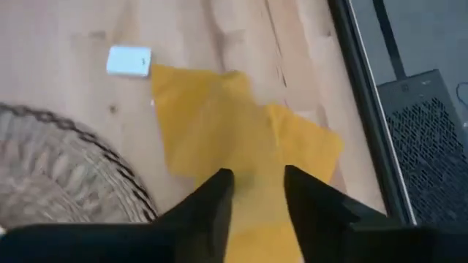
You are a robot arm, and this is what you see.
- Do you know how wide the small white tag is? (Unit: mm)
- 49 millimetres
